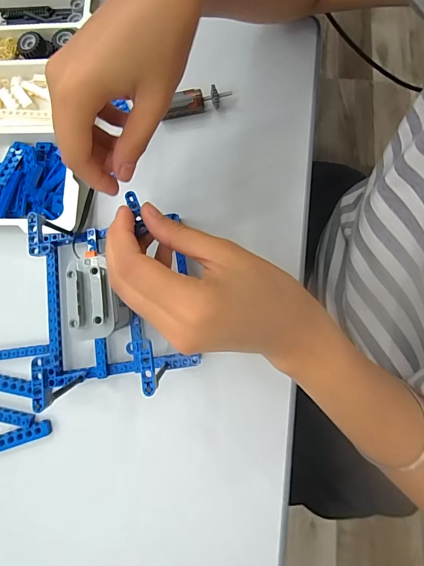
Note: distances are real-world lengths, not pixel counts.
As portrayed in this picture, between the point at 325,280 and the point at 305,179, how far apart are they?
15.5cm

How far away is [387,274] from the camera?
0.345 metres

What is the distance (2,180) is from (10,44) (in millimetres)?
156

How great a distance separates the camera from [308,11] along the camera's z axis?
0.987 ft

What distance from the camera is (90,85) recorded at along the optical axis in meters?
0.158

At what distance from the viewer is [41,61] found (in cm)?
31.0

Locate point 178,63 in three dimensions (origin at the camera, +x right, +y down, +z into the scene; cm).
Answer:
(-1.9, -12.4, 17.3)

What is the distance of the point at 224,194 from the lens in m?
0.351

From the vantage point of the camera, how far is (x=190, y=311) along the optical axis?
0.191 metres

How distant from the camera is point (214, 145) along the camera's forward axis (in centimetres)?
34.2

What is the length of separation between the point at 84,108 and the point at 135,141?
0.043 metres

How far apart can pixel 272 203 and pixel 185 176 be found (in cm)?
9.1

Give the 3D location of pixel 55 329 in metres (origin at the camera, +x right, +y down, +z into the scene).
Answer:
(-0.139, 0.033, 0.321)

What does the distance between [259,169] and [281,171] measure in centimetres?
2.2

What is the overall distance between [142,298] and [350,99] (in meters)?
0.958

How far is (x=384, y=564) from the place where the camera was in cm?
97.5

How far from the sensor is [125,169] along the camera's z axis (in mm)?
219

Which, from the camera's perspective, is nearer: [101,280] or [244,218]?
[101,280]

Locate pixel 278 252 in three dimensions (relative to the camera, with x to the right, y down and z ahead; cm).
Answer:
(6.3, -3.7, 35.9)
